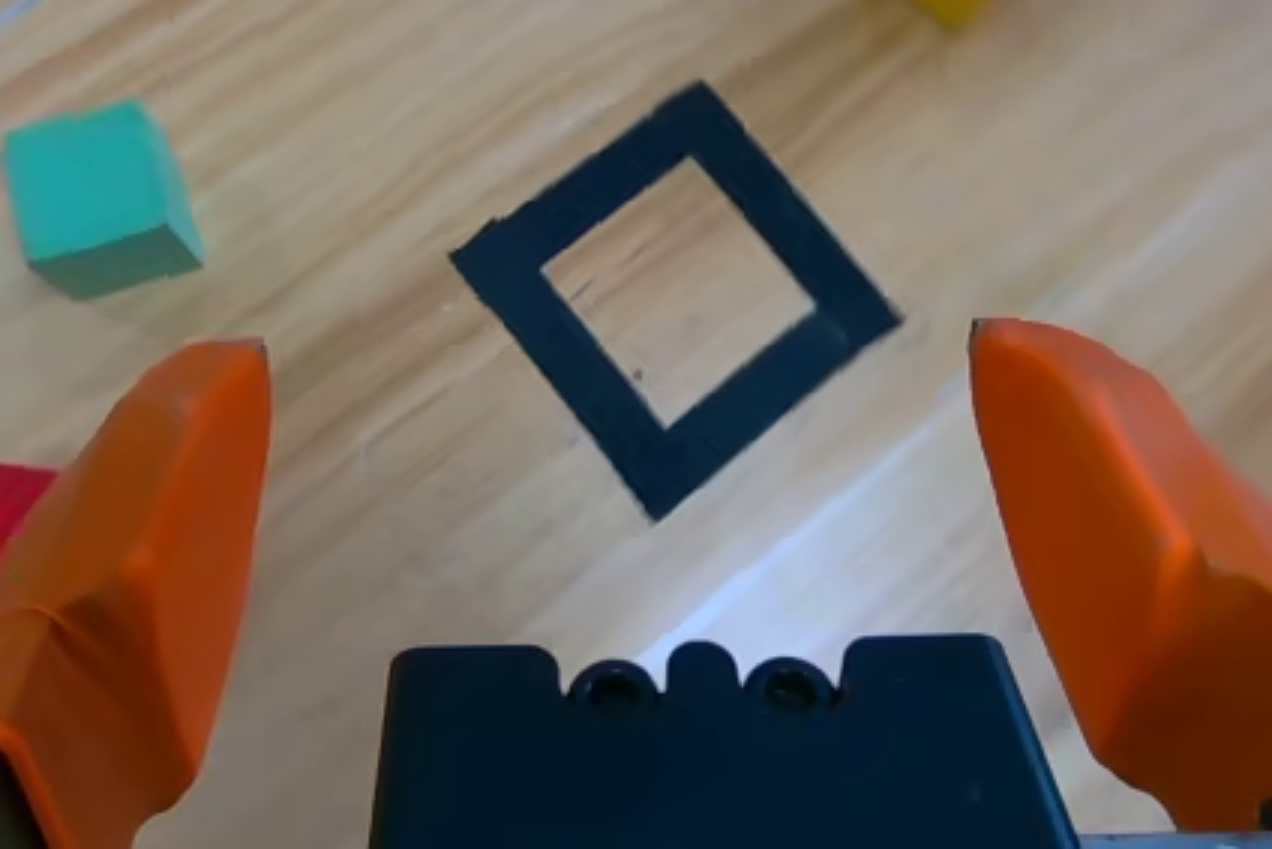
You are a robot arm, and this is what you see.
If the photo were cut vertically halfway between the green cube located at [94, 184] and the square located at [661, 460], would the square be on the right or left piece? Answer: right
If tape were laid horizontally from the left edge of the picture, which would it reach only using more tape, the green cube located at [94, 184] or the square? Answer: the square
